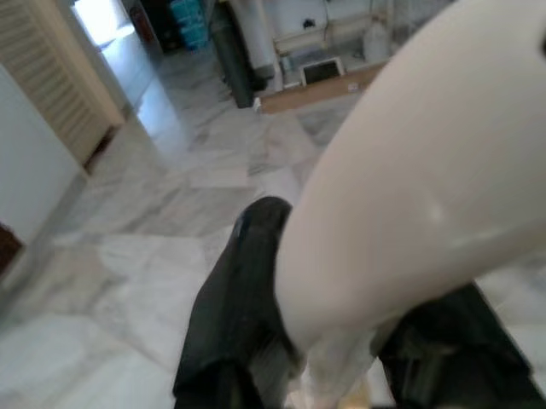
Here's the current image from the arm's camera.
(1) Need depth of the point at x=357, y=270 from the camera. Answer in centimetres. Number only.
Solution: 6.4
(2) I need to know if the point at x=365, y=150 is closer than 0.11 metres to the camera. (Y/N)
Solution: Y
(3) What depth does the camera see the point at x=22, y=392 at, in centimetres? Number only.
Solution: 97.4
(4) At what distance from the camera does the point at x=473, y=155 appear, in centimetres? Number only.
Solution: 5.1
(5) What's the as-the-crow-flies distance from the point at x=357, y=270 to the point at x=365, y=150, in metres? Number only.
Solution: 0.022
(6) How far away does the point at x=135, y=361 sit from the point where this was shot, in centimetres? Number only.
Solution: 95.5
